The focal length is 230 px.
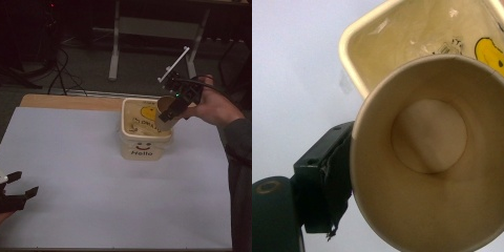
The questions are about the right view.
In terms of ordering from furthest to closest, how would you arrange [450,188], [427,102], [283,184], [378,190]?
1. [427,102]
2. [450,188]
3. [378,190]
4. [283,184]

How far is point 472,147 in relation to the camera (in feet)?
0.451

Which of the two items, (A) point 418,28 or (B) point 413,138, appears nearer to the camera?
(B) point 413,138

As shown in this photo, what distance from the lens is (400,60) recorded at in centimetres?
32.8

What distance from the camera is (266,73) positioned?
35.8cm

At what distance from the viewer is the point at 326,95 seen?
1.160 ft

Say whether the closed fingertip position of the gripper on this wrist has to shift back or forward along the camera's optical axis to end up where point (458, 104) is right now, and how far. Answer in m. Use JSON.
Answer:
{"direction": "forward", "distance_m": 0.025}

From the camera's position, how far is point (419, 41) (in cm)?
31.0

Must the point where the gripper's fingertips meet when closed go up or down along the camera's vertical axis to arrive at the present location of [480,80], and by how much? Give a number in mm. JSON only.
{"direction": "up", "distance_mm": 24}

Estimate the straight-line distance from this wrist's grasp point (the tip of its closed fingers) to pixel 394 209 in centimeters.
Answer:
3.8

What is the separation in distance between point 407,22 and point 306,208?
228 mm

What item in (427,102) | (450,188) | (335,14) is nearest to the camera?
(450,188)

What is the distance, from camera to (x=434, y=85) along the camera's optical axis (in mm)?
110

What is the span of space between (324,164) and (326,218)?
1.7 cm

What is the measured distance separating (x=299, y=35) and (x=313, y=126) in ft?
0.450

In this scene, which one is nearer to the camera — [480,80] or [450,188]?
[480,80]

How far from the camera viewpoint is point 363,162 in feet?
0.294

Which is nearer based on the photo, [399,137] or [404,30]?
[399,137]

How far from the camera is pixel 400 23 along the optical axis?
24.0 centimetres

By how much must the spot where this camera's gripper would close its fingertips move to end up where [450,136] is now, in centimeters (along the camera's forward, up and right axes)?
(4.5, -0.1, 2.4)

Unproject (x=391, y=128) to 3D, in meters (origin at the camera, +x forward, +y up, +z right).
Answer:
(0.159, -0.002, 0.010)

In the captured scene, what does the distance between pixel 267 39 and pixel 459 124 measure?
32.4 cm

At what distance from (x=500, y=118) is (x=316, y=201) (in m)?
0.075

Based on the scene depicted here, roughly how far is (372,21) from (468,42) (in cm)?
13.5

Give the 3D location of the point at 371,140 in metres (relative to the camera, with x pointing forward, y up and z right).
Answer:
(0.099, -0.006, -0.002)

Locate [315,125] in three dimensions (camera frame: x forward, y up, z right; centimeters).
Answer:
(35.2, 0.1, -8.9)

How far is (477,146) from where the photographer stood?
13.0cm
